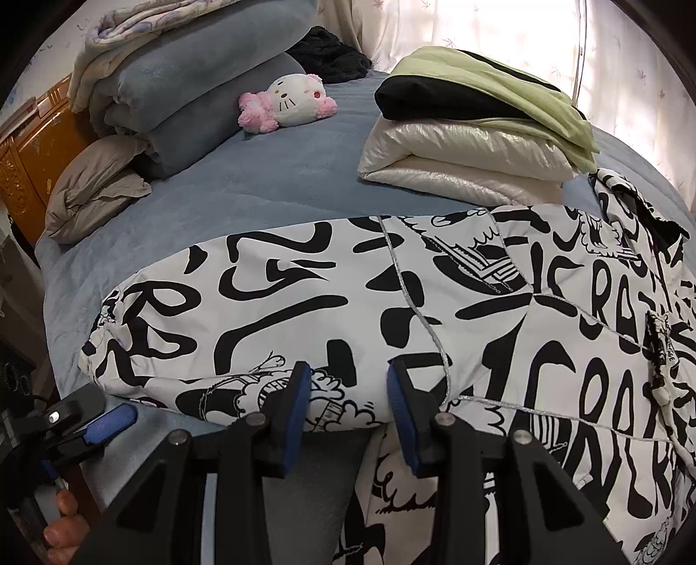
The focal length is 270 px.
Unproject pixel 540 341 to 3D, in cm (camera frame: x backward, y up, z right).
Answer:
(-16.7, -3.3, 14.8)

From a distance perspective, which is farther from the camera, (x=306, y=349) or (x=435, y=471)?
(x=306, y=349)

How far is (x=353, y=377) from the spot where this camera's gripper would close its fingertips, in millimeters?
5

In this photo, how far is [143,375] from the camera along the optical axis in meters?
0.168

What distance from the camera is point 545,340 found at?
16.7 centimetres

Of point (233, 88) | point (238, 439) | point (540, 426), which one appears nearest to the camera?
point (238, 439)

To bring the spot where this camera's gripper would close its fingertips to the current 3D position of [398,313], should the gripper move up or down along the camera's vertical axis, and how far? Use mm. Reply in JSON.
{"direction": "up", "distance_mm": 27}

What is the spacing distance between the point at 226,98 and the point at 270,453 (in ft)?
2.298

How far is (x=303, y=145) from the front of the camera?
421mm

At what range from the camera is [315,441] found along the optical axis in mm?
152

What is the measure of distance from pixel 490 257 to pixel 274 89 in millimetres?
582

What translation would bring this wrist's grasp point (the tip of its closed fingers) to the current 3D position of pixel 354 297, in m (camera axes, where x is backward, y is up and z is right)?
(-0.059, 0.037, 0.002)

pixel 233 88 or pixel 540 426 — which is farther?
pixel 233 88

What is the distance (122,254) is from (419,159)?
0.445 meters

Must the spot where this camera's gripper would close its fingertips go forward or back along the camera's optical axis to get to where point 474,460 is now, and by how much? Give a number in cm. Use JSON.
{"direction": "back", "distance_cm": 7.3}

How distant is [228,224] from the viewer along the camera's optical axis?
11.72 inches

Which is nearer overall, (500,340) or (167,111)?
(500,340)

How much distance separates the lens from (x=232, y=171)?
39.8cm

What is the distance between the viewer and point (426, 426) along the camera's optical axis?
0.075 meters

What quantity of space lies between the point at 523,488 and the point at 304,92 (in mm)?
660

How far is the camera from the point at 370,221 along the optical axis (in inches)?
10.43

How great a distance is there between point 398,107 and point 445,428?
0.304 m

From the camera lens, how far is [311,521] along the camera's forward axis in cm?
11.9

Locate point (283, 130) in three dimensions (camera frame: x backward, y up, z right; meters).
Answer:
(-0.492, 0.374, -0.147)

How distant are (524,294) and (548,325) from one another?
0.034 meters

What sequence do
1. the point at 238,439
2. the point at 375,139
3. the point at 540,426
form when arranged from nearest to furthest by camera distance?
the point at 238,439, the point at 540,426, the point at 375,139

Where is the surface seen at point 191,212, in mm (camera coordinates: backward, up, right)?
(-333, 129, -238)
